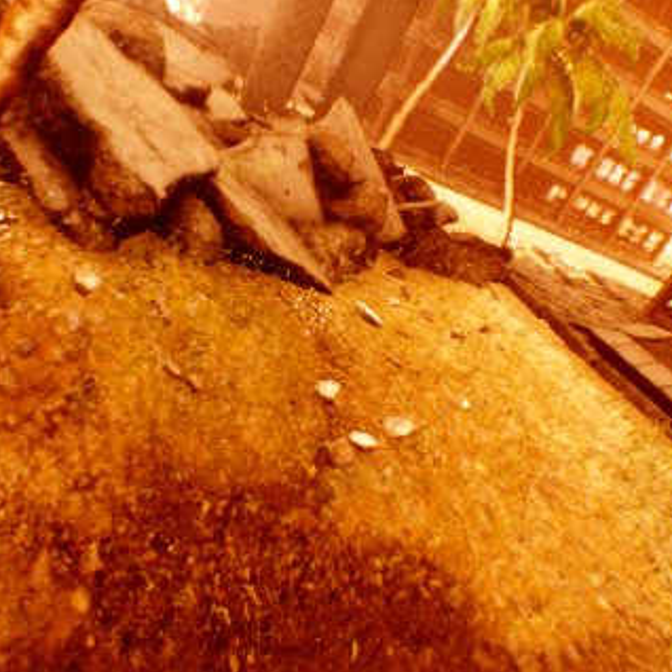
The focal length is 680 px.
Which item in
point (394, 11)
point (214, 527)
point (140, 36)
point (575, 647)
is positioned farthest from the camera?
point (394, 11)

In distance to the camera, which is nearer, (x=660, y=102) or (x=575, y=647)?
(x=575, y=647)

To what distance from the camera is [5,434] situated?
241 inches

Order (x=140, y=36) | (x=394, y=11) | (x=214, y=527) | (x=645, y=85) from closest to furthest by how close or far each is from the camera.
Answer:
1. (x=214, y=527)
2. (x=140, y=36)
3. (x=394, y=11)
4. (x=645, y=85)

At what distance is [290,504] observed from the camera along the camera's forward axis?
776 centimetres

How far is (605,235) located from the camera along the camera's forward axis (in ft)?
155

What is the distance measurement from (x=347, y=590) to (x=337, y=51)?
4203cm

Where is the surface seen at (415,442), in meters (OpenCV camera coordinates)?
(1.04, 1.42, 9.38)

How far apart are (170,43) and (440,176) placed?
18904mm

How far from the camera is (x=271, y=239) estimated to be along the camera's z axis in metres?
9.65

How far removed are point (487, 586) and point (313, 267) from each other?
518 centimetres

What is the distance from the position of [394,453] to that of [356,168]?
24.7 feet

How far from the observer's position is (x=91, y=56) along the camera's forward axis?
337 inches

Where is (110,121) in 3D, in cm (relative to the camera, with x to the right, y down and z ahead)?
(-275, -262, 793)

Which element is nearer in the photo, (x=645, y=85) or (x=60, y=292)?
(x=60, y=292)

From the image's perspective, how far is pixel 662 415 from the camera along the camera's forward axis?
1703 cm

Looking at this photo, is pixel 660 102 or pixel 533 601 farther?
pixel 660 102

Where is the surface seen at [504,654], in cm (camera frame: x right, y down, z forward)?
(192, 368, 824)

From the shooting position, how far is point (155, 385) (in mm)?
7279

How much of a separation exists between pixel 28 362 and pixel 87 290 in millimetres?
1024

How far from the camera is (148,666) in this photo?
6357 mm

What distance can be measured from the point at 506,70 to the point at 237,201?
48.5 feet

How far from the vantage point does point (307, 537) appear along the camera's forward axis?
771cm
